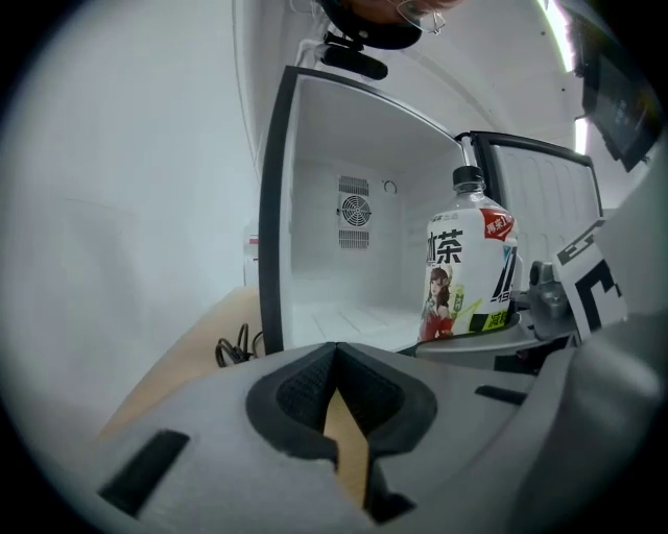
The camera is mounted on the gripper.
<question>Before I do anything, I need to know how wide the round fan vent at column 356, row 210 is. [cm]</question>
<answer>Around 7.6 cm.</answer>
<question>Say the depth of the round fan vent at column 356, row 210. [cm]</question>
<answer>Around 40.4 cm.</answer>
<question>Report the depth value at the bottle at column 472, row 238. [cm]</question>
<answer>Around 10.2 cm.</answer>
